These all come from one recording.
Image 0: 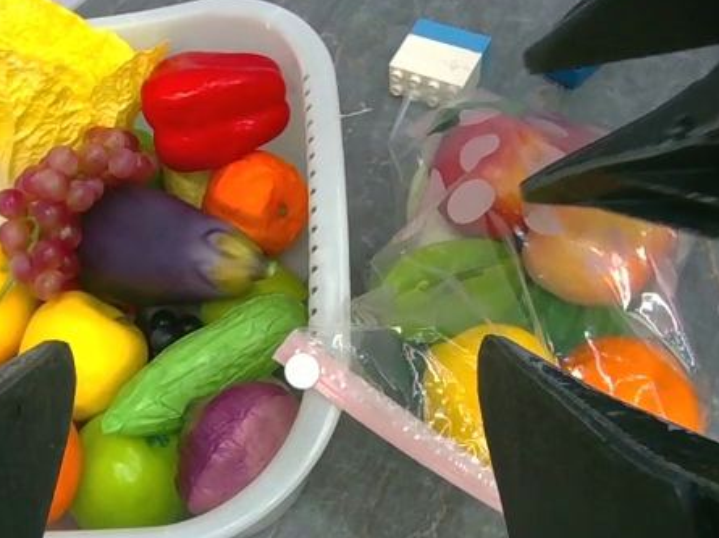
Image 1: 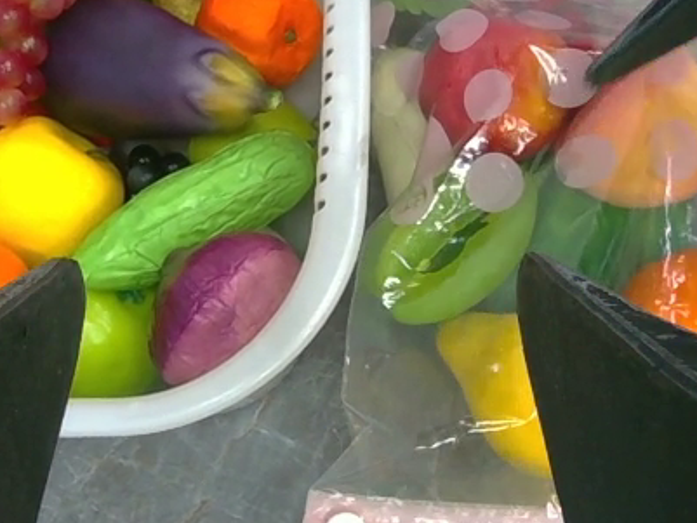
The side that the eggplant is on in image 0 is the left.
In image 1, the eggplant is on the left.
